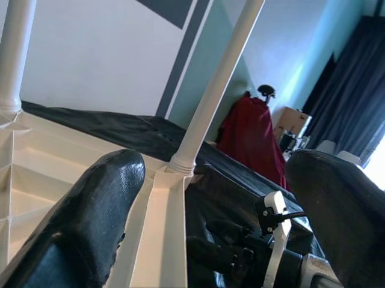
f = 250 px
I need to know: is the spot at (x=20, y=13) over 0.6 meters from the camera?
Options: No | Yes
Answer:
No
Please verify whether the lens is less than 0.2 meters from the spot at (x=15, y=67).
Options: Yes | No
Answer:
No
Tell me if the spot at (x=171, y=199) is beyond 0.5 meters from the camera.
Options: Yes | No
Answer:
No
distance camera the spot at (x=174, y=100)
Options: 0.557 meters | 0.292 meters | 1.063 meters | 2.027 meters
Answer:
1.063 meters
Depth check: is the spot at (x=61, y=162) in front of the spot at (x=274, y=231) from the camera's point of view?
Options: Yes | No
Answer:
No
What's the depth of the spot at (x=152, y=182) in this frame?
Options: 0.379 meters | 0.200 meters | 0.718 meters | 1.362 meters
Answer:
0.379 meters
